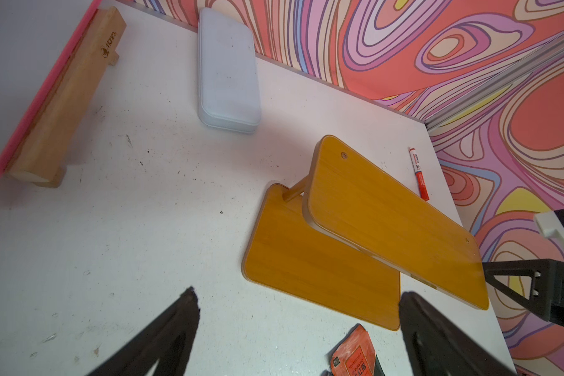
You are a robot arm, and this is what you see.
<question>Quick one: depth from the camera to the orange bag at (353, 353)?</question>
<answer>Approximately 0.301 metres</answer>
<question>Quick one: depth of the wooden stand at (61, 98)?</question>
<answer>Approximately 0.181 metres</answer>
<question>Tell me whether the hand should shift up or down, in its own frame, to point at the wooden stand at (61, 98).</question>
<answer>Up</answer>
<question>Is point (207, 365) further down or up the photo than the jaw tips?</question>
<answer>Down</answer>
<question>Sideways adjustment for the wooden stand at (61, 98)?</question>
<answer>0.205 metres left</answer>
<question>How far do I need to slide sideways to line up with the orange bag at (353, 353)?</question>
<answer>0.079 metres right</answer>
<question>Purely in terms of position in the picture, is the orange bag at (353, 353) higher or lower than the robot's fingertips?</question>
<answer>Lower</answer>
